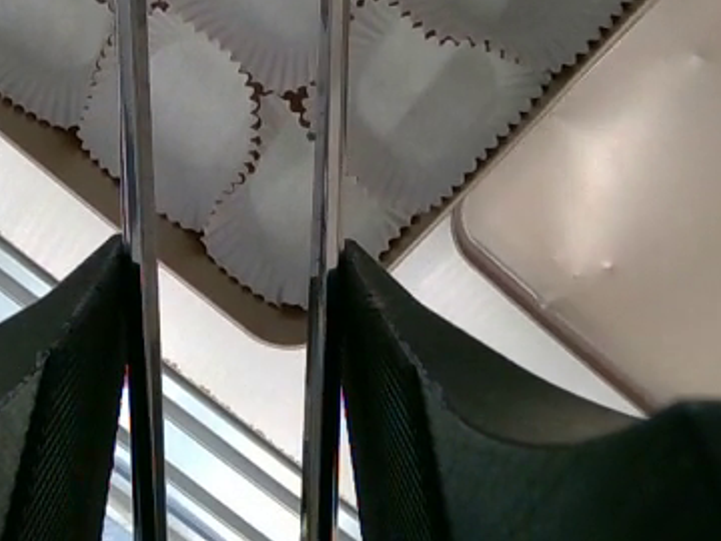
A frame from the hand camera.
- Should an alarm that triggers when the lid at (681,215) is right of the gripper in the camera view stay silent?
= no
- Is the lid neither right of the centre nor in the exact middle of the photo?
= no
